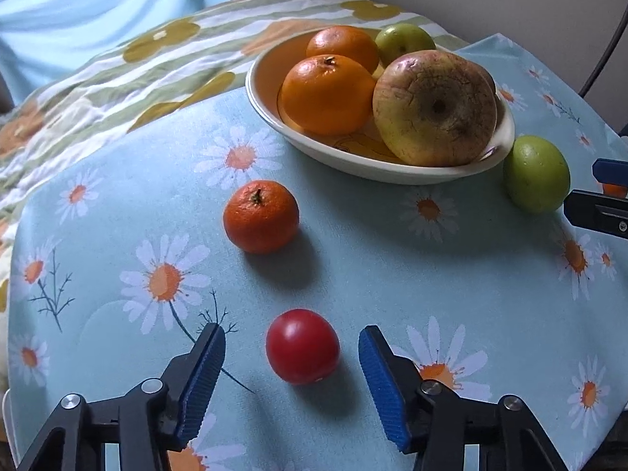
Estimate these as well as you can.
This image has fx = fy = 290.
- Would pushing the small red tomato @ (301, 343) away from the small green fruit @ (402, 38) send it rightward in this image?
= no
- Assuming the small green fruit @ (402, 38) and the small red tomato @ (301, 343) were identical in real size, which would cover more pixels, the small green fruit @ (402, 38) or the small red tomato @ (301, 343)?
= the small red tomato
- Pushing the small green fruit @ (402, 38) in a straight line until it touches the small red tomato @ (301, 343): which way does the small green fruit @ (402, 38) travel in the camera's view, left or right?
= left
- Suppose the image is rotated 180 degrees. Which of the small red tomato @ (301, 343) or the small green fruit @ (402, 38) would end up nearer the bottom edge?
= the small green fruit
